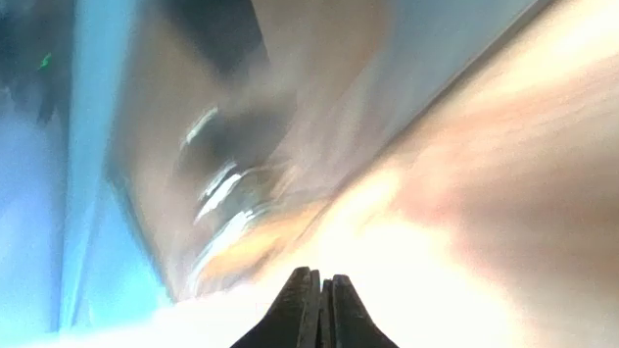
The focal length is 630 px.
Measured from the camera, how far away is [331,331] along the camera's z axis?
0.103 metres

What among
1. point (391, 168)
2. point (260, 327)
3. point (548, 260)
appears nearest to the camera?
point (260, 327)

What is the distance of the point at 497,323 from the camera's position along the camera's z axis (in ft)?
0.482

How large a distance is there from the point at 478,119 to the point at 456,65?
1.3cm

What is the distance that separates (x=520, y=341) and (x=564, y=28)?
0.069 m

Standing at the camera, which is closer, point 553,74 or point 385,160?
point 553,74

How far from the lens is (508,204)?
0.137 meters

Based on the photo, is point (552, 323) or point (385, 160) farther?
point (385, 160)

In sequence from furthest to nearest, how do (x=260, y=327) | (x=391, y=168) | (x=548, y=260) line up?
(x=391, y=168), (x=548, y=260), (x=260, y=327)

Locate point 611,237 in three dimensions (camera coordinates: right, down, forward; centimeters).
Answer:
(5.6, 1.2, 11.5)

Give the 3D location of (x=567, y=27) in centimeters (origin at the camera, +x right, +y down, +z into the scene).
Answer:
(4.8, -2.7, 11.7)

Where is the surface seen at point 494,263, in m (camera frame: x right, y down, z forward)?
(0.043, 0.021, 0.145)

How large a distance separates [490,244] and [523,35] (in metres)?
0.047

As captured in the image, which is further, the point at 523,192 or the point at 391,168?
the point at 391,168

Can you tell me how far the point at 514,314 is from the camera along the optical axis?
0.141 metres

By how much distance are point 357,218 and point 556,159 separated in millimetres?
83

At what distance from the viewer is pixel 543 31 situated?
0.122m

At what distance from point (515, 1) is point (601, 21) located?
0.066ft

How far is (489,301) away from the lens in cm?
14.8

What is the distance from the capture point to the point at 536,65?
0.125 m

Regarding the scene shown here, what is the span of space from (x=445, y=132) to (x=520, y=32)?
0.033 metres

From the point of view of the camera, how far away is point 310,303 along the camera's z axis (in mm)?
120

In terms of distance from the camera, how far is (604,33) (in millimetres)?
110
